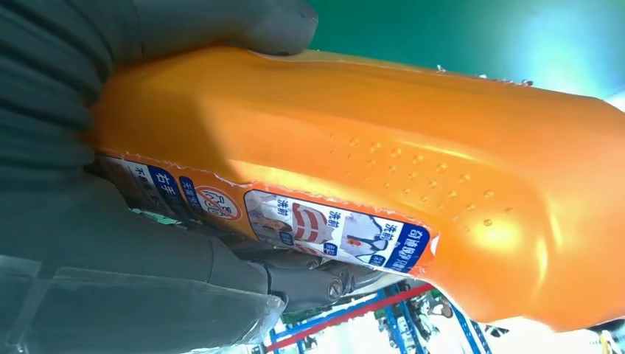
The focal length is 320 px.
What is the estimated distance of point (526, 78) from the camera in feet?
1.147

